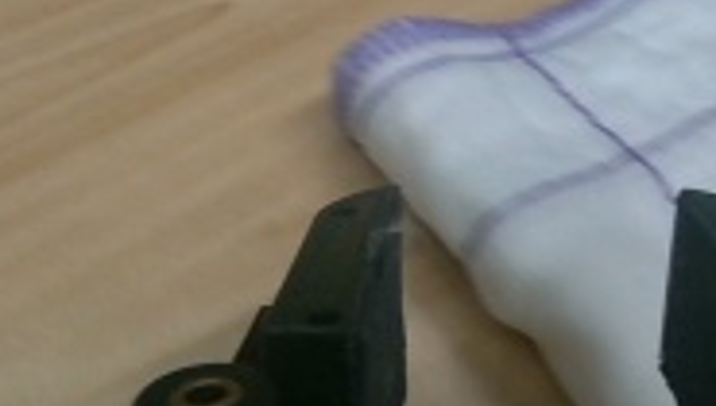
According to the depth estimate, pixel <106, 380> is 0.141 m from the camera.
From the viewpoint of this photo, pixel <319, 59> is 0.183 m away.
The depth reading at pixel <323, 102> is 0.176 m.
